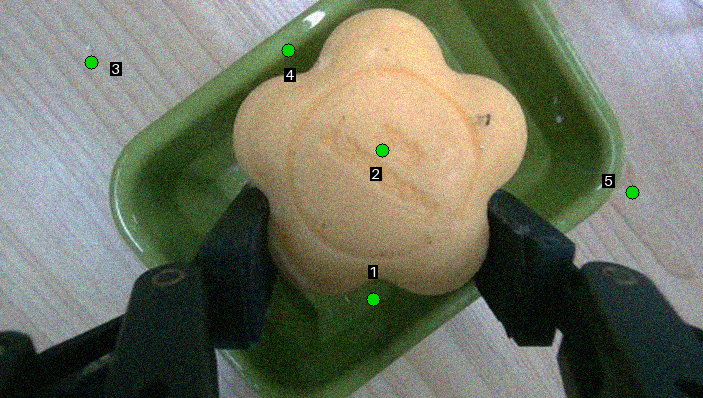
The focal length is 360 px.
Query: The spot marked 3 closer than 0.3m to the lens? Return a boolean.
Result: true
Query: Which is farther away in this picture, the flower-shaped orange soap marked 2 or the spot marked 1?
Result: That's the spot marked 1.
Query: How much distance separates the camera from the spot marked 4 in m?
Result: It's roughly 0.092m from the lens.
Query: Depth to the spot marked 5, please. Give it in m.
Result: 0.141m.
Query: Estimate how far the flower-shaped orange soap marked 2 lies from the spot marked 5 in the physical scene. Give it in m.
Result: Looks like 0.129m.
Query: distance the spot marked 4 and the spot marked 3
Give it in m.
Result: The distance is about 0.078m.
